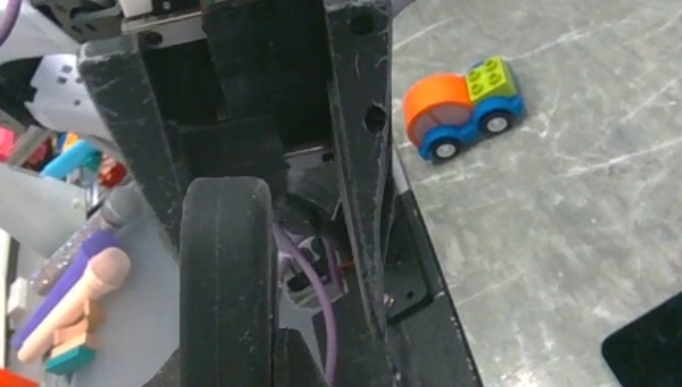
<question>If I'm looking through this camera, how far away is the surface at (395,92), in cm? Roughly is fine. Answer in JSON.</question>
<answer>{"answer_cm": 71}</answer>
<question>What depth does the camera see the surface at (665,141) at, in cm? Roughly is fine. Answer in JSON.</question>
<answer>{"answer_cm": 50}</answer>
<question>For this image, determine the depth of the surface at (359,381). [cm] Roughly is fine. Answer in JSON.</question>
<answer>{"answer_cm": 55}</answer>
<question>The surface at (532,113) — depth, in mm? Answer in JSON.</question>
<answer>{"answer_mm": 585}</answer>
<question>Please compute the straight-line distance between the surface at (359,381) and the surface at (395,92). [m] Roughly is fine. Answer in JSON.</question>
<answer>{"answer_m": 0.30}</answer>
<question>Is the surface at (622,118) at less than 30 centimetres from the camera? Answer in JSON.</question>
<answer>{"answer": false}</answer>
